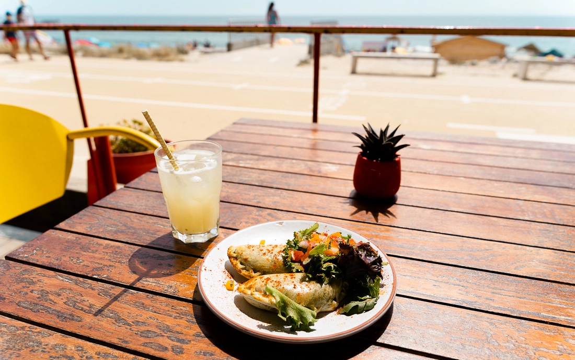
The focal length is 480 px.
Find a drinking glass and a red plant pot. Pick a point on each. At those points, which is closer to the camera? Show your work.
Drinking glass: pixel (191, 188), depth ≈ 60.9 cm
Red plant pot: pixel (377, 177), depth ≈ 74.2 cm
Compare the depths: 60.9 < 74.2
Closer to the camera: drinking glass
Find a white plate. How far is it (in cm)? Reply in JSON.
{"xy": [266, 318], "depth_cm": 47.7}
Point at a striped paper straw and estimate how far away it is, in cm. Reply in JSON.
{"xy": [160, 139], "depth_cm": 58.8}
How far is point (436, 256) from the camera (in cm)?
62.2
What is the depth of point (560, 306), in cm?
53.4
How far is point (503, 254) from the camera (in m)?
0.629
